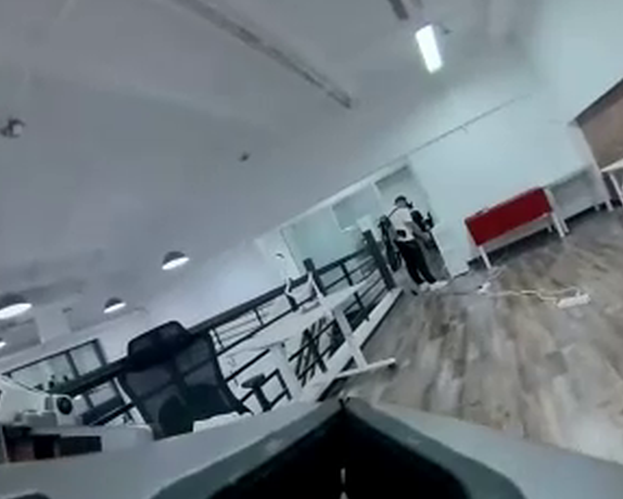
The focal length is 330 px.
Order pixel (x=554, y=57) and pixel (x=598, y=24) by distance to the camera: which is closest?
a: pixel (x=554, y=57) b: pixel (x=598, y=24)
b
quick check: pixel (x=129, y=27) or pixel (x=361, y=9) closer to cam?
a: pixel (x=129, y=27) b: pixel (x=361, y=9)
a
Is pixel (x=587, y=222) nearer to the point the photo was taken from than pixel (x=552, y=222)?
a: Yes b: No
a
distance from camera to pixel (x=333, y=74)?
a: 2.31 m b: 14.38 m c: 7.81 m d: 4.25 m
d
